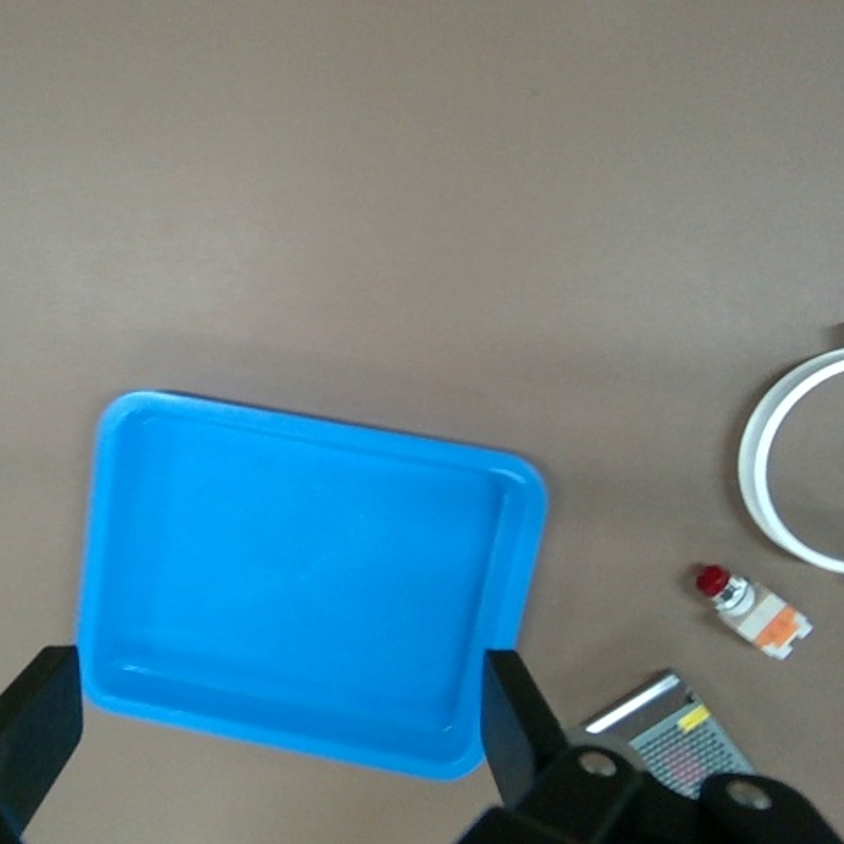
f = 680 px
distance from fingertips to the tray at (310, 581) in centimeters?
38.3 cm.
